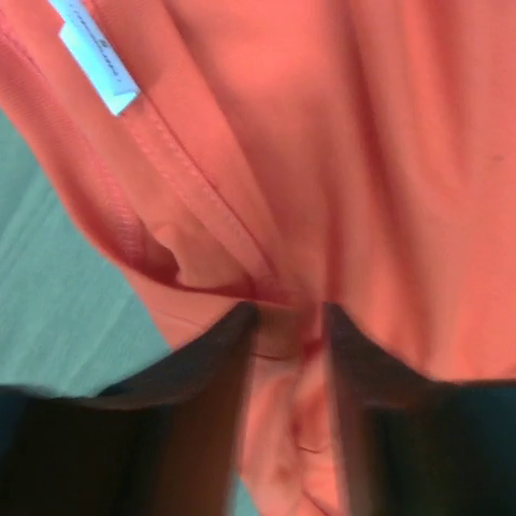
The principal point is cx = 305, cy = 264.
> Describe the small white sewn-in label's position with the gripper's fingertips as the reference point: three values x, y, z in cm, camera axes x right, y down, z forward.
(-5.6, -7.7, -2.8)
